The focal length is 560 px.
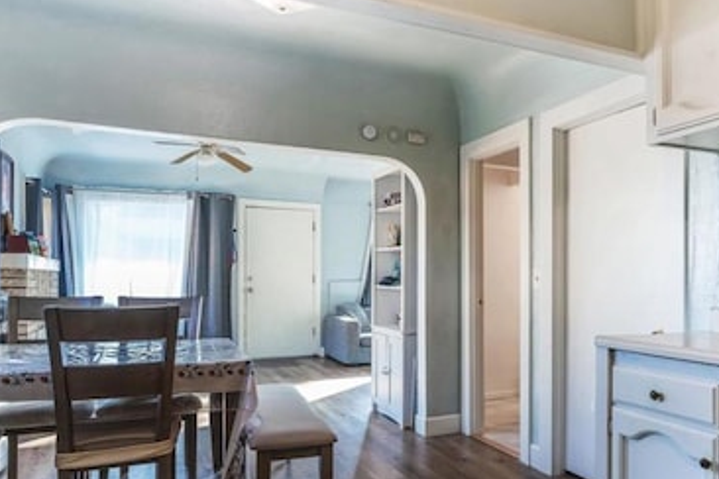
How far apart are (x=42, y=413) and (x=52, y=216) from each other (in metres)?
4.24

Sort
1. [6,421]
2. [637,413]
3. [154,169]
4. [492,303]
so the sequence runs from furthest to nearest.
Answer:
[154,169]
[492,303]
[6,421]
[637,413]

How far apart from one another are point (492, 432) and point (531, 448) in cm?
74

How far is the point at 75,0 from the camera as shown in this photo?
3090mm

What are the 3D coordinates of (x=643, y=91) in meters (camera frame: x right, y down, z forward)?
(1.30, -0.67, 2.49)

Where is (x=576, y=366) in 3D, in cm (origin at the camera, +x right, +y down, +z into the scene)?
(121, 71, 295)

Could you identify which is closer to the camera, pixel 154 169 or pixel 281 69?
pixel 281 69

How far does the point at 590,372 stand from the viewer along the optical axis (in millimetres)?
2837

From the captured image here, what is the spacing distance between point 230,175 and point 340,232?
170 cm

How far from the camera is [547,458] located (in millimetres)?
2923

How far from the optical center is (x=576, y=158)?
304 centimetres

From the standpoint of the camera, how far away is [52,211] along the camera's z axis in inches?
251

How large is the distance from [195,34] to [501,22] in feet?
6.82

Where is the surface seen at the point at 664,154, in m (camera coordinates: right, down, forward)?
(1.38, -0.38, 2.42)

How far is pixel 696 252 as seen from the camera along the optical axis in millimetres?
2163

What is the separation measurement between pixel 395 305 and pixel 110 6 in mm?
2645

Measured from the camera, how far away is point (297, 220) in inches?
303

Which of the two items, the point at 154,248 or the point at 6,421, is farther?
the point at 154,248

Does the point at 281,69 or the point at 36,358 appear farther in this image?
the point at 281,69

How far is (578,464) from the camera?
284cm

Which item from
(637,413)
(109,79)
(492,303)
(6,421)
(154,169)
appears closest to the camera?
(637,413)

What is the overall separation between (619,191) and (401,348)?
6.34ft

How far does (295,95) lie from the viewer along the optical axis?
11.7 ft
